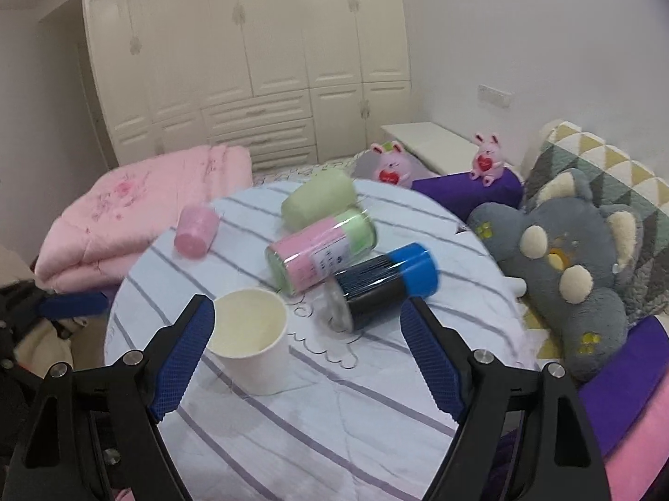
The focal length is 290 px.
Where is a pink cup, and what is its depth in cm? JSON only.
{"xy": [198, 220], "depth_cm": 42.5}
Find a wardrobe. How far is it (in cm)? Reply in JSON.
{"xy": [253, 27], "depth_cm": 159.6}
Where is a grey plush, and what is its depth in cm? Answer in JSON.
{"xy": [501, 234], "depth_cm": 68.3}
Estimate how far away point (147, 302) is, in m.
0.353
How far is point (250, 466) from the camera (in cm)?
16.7
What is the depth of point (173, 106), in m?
1.811
